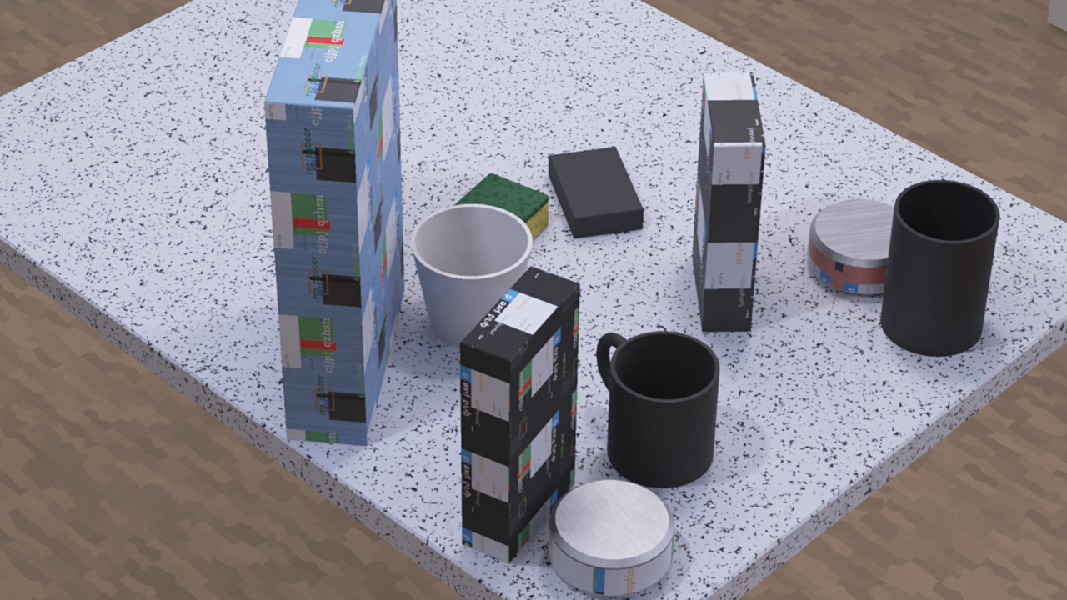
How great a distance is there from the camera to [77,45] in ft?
11.973

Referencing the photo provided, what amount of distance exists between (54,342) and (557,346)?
1546 mm

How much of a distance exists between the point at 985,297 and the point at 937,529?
1015 millimetres

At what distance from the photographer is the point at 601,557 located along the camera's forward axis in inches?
68.31

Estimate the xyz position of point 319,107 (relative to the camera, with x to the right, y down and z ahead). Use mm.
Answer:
(-138, -125, 1684)

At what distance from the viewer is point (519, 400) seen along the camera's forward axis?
169.8 centimetres

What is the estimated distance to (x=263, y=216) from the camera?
207.8 cm

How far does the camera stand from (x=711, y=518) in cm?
181.5

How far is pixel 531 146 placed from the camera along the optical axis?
84.84 inches

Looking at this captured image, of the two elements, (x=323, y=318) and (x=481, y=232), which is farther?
(x=481, y=232)

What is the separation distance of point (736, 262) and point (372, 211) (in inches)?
11.55

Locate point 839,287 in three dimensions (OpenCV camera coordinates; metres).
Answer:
(0.235, -0.009, 2.005)

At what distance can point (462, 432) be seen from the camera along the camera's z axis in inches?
67.96

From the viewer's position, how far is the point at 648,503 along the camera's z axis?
5.826 feet

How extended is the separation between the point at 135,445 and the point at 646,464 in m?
1.302

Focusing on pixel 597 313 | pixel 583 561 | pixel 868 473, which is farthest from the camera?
pixel 597 313

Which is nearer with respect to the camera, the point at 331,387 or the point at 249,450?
the point at 331,387
